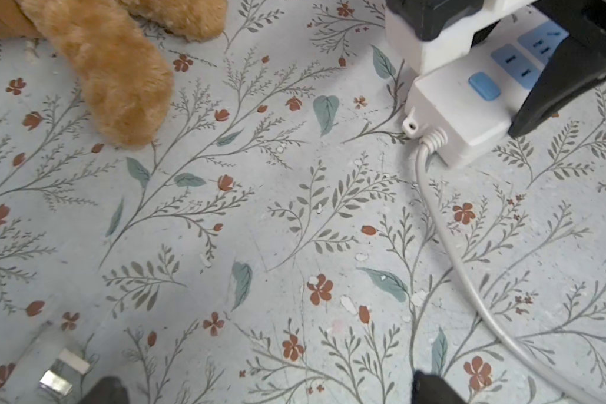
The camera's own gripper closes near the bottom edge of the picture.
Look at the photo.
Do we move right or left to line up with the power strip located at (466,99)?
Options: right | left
right
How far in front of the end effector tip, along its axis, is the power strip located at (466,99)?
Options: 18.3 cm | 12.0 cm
18.3 cm
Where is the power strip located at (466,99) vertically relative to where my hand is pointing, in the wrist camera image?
1.2 cm up
